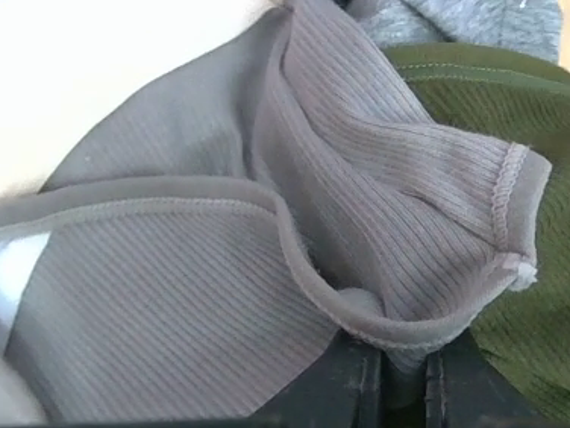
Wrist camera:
(1) Tell me: point [525, 381] or point [93, 302], which is nearer the camera?
Solution: point [525, 381]
(2) Point [378, 410] — depth in centimetres? Digits only.
Solution: 9
(3) Depth reading at point [376, 314] in centimetres? Digits only.
Solution: 11
(4) what is distance of point [420, 107] to the camera
Use centimetres. Digits only.
Solution: 12
(5) Estimate the camera's range to point [504, 185]. Use centimetres. Digits only.
Solution: 11
(6) What is the direct line distance between point [76, 172] and point [376, 314] in centimetres? Digits only.
Solution: 8
